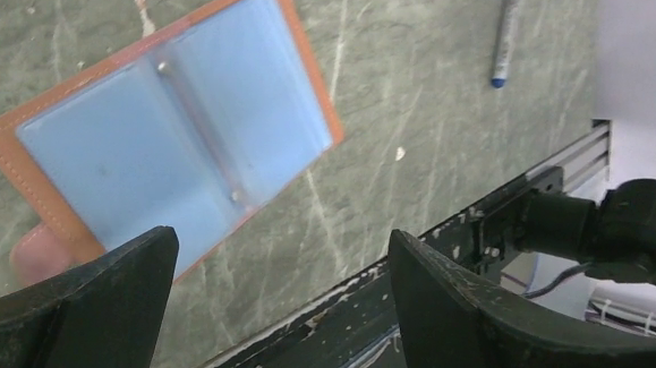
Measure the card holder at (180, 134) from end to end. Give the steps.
Physical span ≈ 16.1 cm
Endpoints: (44, 220), (318, 72)
Apparent span = √((318 - 44)² + (220 - 72)²) = 311 px
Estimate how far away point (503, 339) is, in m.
0.068
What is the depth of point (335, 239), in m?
0.294
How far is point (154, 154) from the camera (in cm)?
19.7
